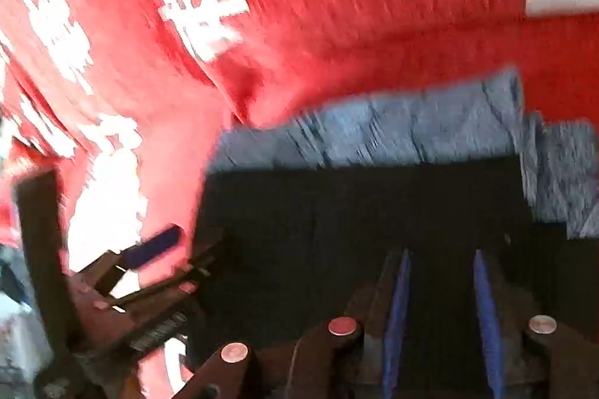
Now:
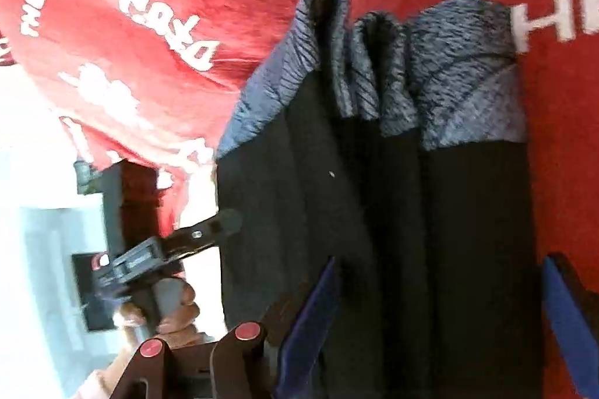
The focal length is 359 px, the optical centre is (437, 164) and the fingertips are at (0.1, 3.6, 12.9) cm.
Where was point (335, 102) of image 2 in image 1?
[521, 185]
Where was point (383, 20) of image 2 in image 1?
[539, 124]
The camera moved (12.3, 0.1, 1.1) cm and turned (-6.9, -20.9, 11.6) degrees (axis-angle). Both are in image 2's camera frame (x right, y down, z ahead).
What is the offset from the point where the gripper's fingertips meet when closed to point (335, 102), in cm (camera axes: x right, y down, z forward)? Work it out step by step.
In image 1: (521, 185)
Lens distortion: small
Corrected for the turn = (521, 185) rotated by (6.9, 20.9, -11.6) degrees = (678, 106)
Disparity in x = 678 - 335 = 343 px
Pixels from centre = 678 - 437 = 241 px
Depth = (focal length × move right - pixels from centre × move ahead) / disparity = (359 × 12.3 - 241 × 1.1) / 343 = (4415.7 - 265.1) / 343 = 4150.6 / 343 = 12.1 cm
Right of the camera ≈ -3.6 cm
Down from the camera ≈ -2.2 cm
Offset = (right, down, depth) - fingertips = (-3.6, -2.2, 12.1) - (0.1, 3.6, 12.9) = (-3.7, -5.8, -0.8) cm
Is that point where the fingertips would close? no
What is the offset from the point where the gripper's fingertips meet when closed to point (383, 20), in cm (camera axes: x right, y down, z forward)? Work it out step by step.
In image 1: (539, 124)
Lens distortion: small
Corrected for the turn = (539, 124) rotated by (6.9, 20.9, -11.6) degrees = (691, 27)
Disparity in x = 691 - 383 = 308 px
Pixels from centre = 691 - 437 = 254 px
Depth = (focal length × move right - pixels from centre × move ahead) / disparity = (359 × 12.3 - 254 × 1.1) / 308 = (4415.7 - 279.4) / 308 = 4136.3 / 308 = 13.4 cm
Right of the camera ≈ -2.2 cm
Down from the camera ≈ -5.8 cm
Offset = (right, down, depth) - fingertips = (-2.2, -5.8, 13.4) - (0.1, 3.6, 12.9) = (-2.3, -9.4, 0.5) cm
Is that point where the fingertips would close? no
